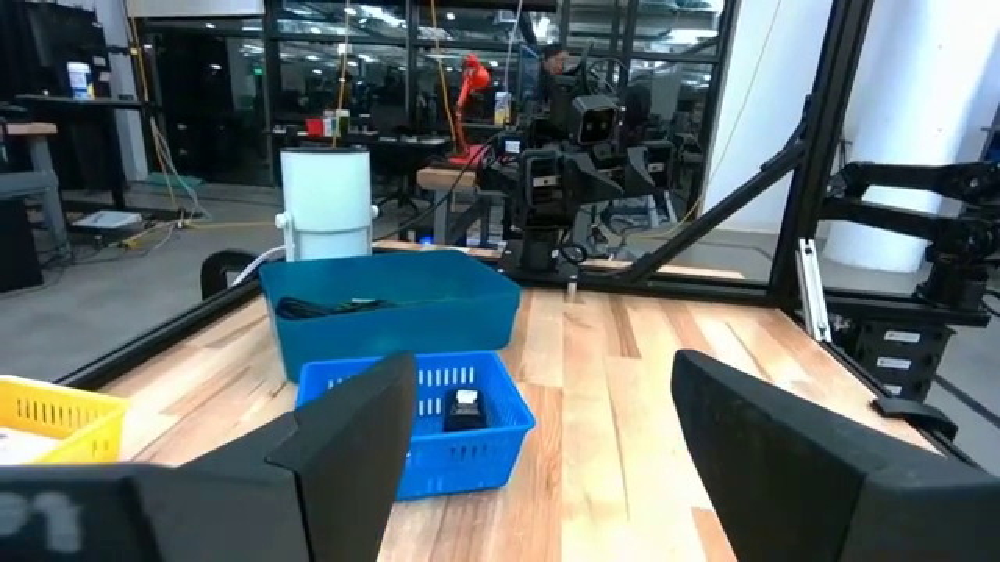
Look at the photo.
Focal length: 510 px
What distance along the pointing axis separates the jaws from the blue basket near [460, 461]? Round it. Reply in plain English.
To be level with the blue basket near [460, 461], the gripper must still advance 17 cm.
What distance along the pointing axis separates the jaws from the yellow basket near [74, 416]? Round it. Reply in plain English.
To be level with the yellow basket near [74, 416], the gripper must still advance 19 cm.
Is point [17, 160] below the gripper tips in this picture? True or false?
False.
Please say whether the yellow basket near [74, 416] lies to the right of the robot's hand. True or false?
False
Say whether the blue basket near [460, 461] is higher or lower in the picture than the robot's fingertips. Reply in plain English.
In the picture, the blue basket near [460, 461] appears lower than the robot's fingertips.
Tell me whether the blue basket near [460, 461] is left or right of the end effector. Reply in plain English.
The blue basket near [460, 461] is positioned to the gripper's left.
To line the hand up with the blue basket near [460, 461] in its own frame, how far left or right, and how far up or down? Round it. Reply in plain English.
To line the gripper up with the blue basket near [460, 461] in its own frame, it should move 4 cm left and 16 cm down.
